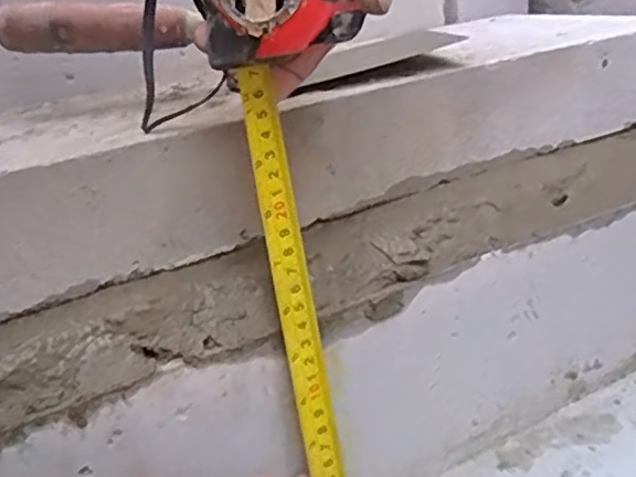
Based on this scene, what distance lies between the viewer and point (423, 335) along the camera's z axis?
16.81 inches

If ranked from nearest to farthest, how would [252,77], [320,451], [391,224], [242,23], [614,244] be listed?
[242,23] < [252,77] < [320,451] < [391,224] < [614,244]

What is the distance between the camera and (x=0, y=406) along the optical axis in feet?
1.023

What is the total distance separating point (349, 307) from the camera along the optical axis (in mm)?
388

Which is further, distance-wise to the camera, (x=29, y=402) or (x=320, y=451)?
(x=320, y=451)

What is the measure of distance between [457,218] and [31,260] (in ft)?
0.807

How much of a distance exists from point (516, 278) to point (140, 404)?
0.240 metres

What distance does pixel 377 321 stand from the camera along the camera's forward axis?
0.400 m

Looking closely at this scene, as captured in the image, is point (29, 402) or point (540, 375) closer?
point (29, 402)

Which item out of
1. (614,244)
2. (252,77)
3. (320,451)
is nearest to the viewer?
(252,77)

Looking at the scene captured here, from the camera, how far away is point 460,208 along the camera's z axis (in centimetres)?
44.1

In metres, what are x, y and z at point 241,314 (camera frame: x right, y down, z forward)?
(-0.040, 0.038, 0.367)

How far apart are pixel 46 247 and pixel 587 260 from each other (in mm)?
341

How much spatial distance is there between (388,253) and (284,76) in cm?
12.4

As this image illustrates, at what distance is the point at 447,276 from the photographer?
417mm

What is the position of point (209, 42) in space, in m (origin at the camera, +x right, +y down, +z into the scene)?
(-0.049, -0.088, 0.310)

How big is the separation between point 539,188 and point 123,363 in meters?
0.285

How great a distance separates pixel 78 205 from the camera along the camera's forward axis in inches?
13.86

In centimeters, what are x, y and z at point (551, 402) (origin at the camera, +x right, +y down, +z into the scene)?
(16.3, 11.3, 51.5)

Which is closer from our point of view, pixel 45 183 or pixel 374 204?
pixel 45 183

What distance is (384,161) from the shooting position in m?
0.443

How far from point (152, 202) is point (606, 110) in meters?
0.358

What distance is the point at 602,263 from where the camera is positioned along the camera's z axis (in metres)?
0.491
